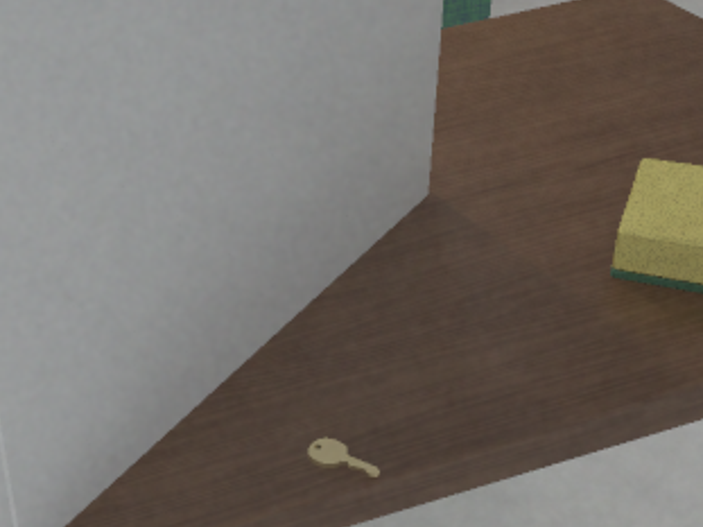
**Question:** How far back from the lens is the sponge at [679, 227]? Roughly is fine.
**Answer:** 0.85 m

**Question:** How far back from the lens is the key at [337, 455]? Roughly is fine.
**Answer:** 0.70 m

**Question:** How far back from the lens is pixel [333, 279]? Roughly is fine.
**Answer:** 0.85 m

